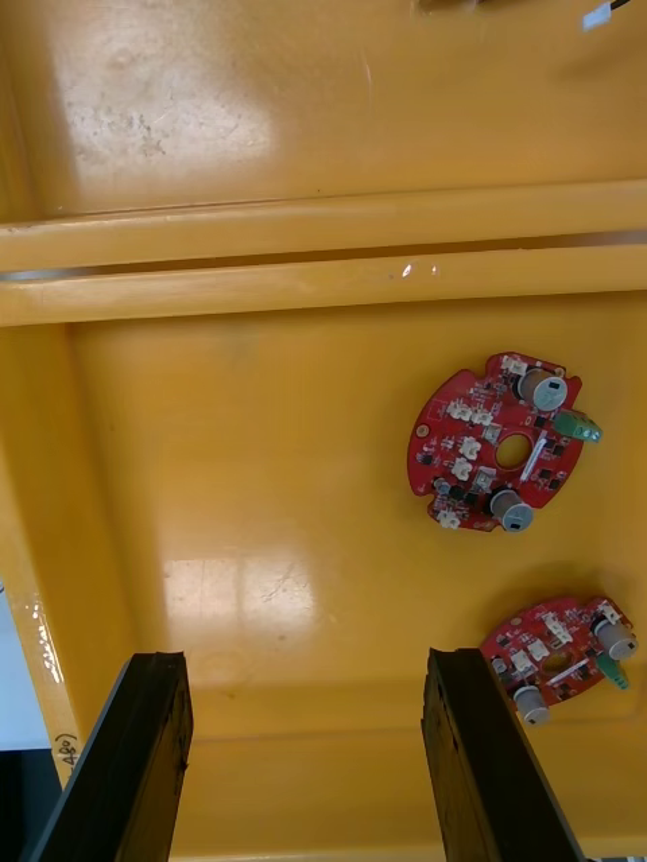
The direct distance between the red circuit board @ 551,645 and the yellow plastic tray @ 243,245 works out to 0.262 meters.
